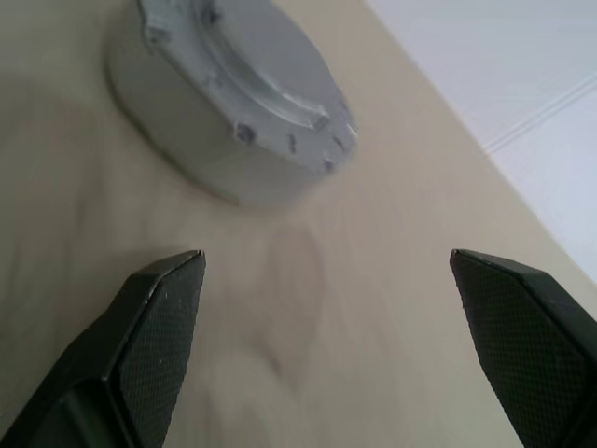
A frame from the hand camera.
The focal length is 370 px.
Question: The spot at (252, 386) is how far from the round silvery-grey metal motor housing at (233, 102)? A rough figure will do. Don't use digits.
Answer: Eight centimetres.

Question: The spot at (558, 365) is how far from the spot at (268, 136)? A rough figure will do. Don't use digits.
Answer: Nine centimetres.

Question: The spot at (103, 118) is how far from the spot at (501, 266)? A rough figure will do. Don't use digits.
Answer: Eleven centimetres.

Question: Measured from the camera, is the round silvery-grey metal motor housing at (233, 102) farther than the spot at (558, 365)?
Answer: Yes.

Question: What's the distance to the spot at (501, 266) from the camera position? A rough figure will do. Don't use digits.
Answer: Eight centimetres.

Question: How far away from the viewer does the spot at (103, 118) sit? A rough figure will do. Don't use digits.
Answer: Eleven centimetres.

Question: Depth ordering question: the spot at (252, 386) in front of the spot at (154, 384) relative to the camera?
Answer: No.

